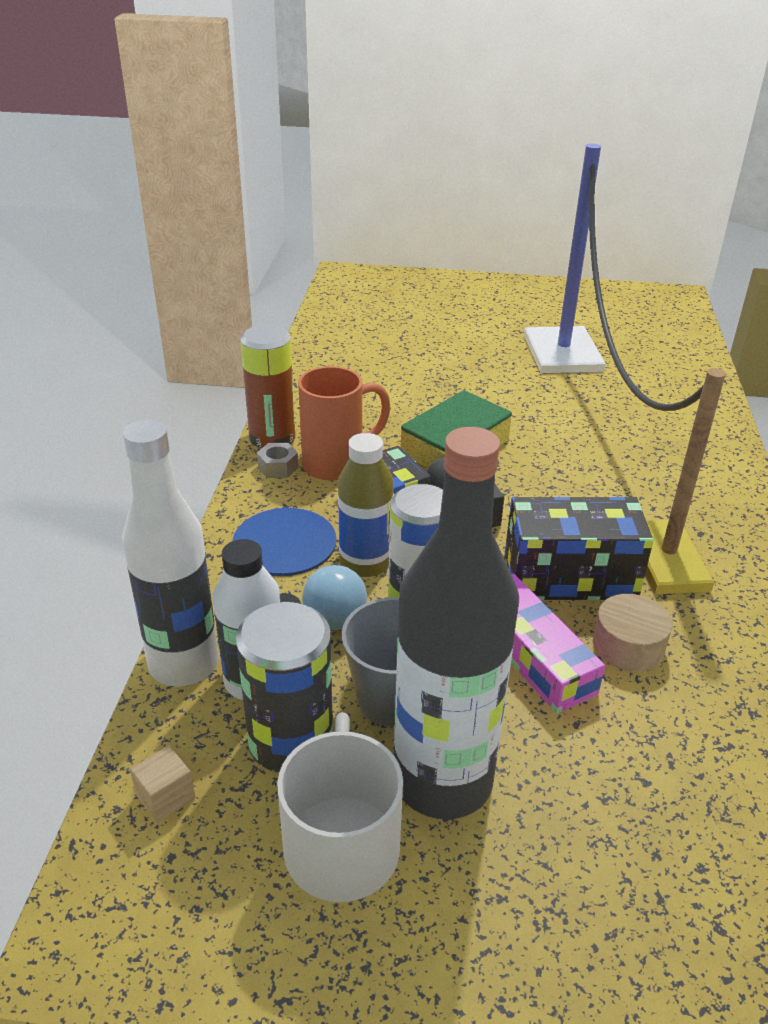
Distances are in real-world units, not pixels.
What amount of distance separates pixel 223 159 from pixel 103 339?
883 mm

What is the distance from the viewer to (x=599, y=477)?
3.310ft

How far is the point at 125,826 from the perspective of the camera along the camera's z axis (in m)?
0.66

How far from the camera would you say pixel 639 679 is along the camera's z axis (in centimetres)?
77.5

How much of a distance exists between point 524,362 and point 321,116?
487 mm

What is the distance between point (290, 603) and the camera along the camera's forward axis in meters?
0.67

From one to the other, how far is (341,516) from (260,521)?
0.12 meters

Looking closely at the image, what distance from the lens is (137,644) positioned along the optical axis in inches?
74.97

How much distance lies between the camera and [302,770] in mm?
634

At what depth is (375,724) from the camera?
0.73m

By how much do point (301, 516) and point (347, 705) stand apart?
0.823ft

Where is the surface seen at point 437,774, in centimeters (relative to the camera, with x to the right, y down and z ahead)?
(3.7, 18.1, 63.4)

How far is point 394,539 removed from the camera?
2.472ft

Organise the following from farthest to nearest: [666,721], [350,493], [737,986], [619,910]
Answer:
[350,493] → [666,721] → [619,910] → [737,986]

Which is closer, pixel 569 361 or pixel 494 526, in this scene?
pixel 494 526

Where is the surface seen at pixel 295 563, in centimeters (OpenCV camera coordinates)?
(-8.5, 4.9, 88.0)

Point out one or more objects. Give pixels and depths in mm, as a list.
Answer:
- can (284, 679): 626 mm
- bottle (166, 564): 681 mm

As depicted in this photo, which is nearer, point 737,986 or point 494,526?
point 737,986
